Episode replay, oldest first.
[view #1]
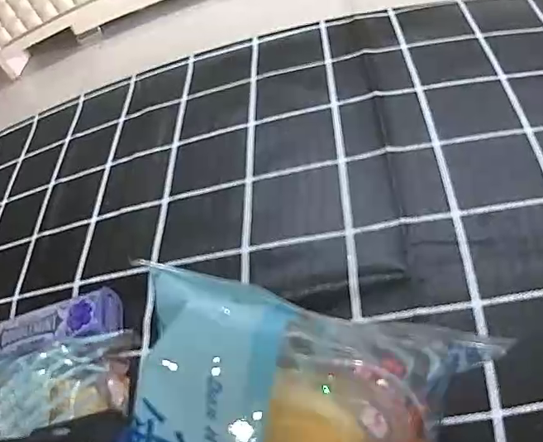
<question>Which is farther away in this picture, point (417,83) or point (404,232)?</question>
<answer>Point (417,83)</answer>
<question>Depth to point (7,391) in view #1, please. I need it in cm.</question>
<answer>19.4 centimeters</answer>
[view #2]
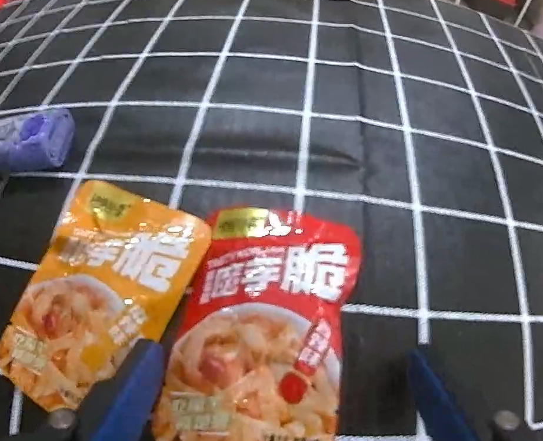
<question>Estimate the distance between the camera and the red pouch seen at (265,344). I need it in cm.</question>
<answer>11.0 centimeters</answer>
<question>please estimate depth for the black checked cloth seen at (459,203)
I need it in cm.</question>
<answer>15.3 centimeters</answer>
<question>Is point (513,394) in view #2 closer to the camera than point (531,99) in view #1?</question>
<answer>Yes</answer>
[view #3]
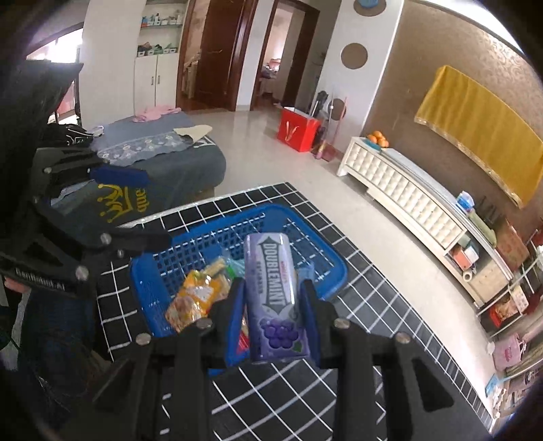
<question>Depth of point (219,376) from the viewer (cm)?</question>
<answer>24.7 centimeters</answer>
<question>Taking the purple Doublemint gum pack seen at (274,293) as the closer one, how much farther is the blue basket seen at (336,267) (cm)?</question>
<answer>18.2 centimeters</answer>
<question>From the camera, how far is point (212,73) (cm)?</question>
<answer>241.9 centimeters</answer>
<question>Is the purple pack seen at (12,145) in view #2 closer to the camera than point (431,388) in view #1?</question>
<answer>No</answer>
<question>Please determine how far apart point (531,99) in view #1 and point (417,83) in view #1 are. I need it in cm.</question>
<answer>6.9 centimeters</answer>
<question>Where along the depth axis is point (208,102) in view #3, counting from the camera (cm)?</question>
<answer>276.4 centimeters</answer>
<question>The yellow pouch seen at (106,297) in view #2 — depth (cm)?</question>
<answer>12.0 centimeters</answer>
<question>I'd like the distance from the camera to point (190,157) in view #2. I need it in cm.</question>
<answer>16.0 centimeters</answer>
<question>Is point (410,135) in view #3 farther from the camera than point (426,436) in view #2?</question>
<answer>Yes</answer>
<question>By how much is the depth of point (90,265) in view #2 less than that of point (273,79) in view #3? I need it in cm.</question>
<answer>337.4 centimeters</answer>
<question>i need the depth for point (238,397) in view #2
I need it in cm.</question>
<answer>10.2 centimeters</answer>
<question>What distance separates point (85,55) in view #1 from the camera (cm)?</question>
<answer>149.2 centimeters</answer>
